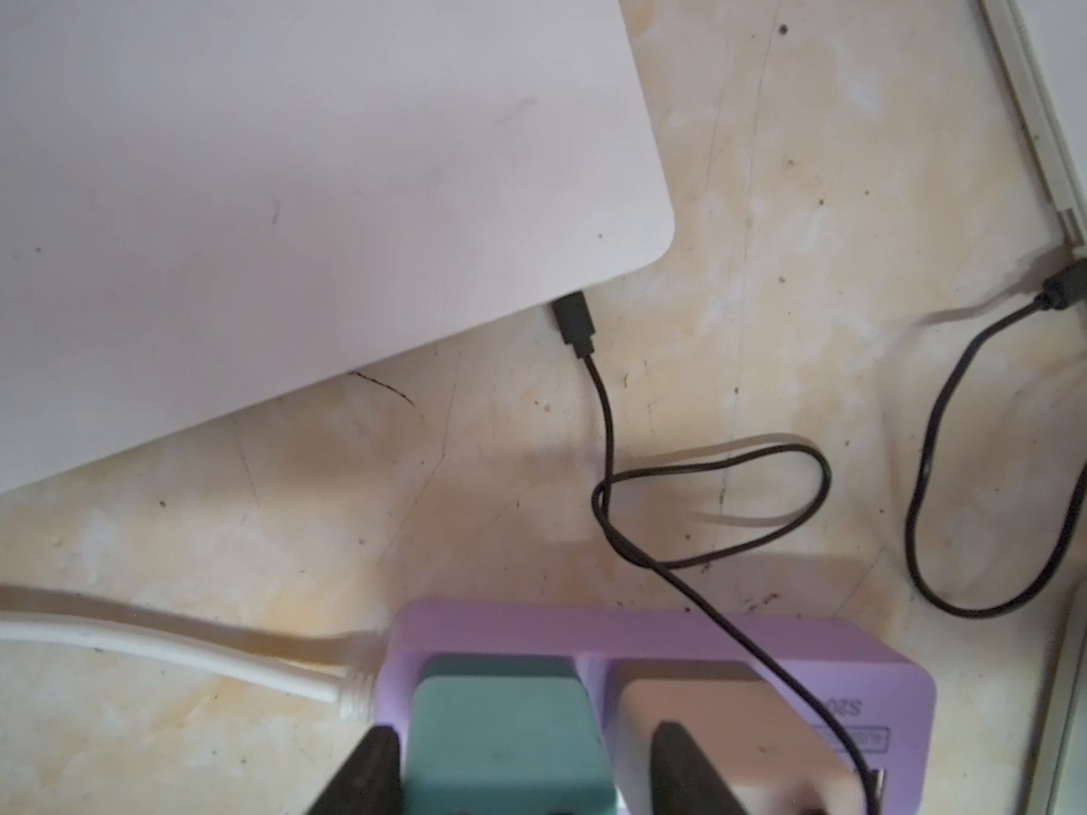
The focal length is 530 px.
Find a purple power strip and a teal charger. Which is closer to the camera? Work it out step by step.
Purple power strip: at (876, 689), depth ~ 14.8 cm
Teal charger: at (507, 759), depth ~ 9.4 cm
Compare the depths: 9.4 < 14.8
Closer: teal charger
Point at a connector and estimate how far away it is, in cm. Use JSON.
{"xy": [571, 310], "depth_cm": 15.1}
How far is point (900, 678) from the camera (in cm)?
14.9
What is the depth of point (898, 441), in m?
0.17
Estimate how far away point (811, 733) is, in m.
0.11
